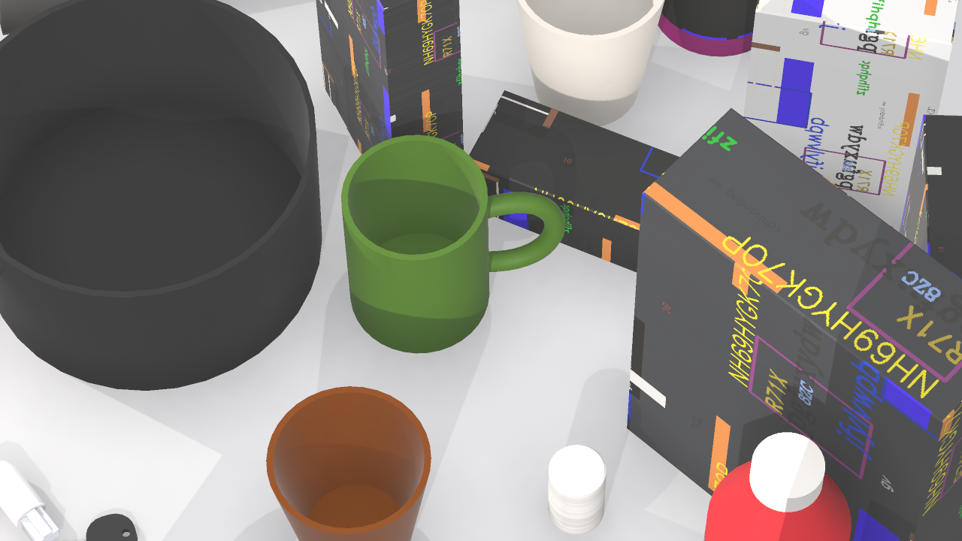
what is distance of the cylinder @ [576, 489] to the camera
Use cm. The camera is 142 centimeters from the cylinder @ [576, 489].
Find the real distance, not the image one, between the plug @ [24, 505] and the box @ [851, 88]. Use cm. Roughly 43 centimeters.
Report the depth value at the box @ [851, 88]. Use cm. It's roughly 144 centimeters from the lens.
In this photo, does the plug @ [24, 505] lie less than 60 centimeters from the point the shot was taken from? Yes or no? No.
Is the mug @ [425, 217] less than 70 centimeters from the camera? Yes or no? No.
